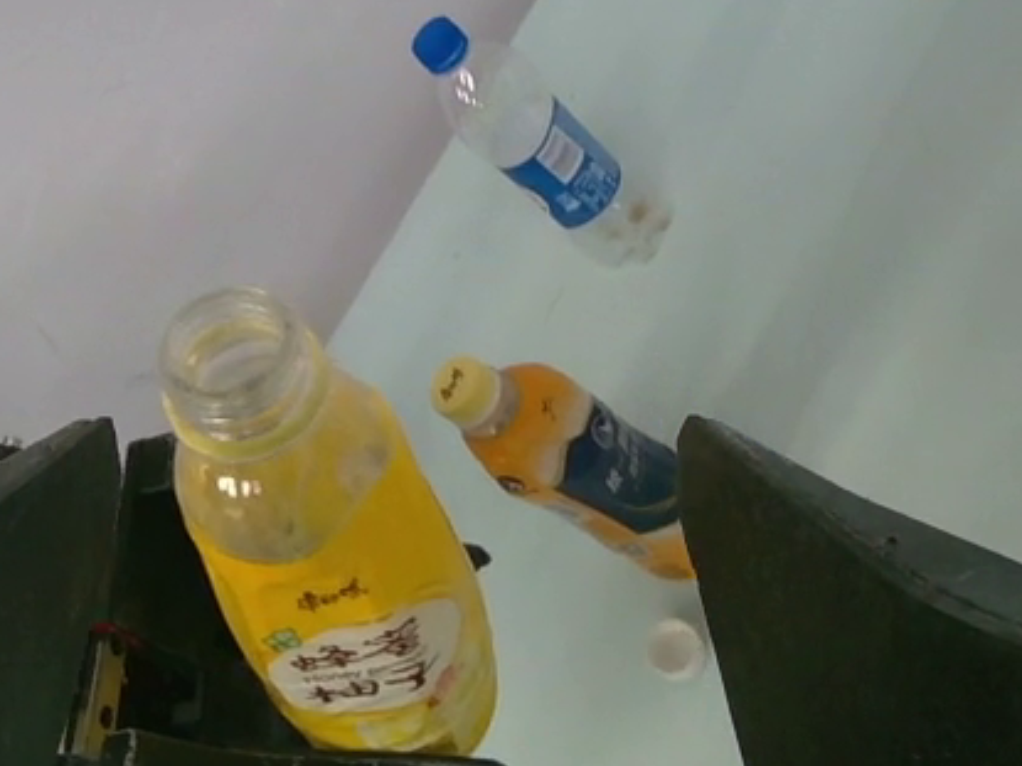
Facing the camera, which way do I nudge the small white cap located at 678,653 so it gets nearer the blue cap located at 437,45, my right or left?
right

Taking the top-left corner as the origin, which would have the maximum y pixel coordinate, the blue cap located at 437,45 or the shorter orange bottle located at 557,451?
the shorter orange bottle

Splitting the image down the middle and listing items per half, on which half's list, left or right, does the small white cap located at 678,653 not appear?
left

With y measured downward from the top of the image, whose center has the lower y number, the yellow cap located at 466,390 or the blue cap located at 437,45?
the blue cap

Treated as a south-up map, would the small white cap located at 678,653 lie to the north of the shorter orange bottle located at 557,451?
yes

Cutting away the image from the top down, is the yellow cap located at 466,390 gone before the small white cap located at 678,653?
yes

